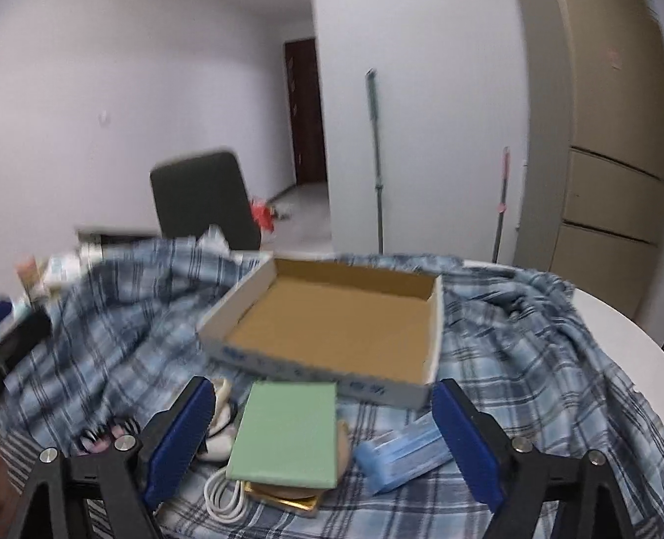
Question: How far does the camera sit from the spot at pixel (83, 165)?
Answer: 1.20 metres

Question: How far does the camera sit from the spot at pixel (537, 361)?
Answer: 0.25 metres

Question: How far does the camera sit from the spot at pixel (146, 88)?
Answer: 1.52 metres

Question: How far does the camera sit from the spot at pixel (483, 167)?
Answer: 1.21 metres

Question: How far does the camera sit from the spot at pixel (142, 154)?
Answer: 1.65 metres

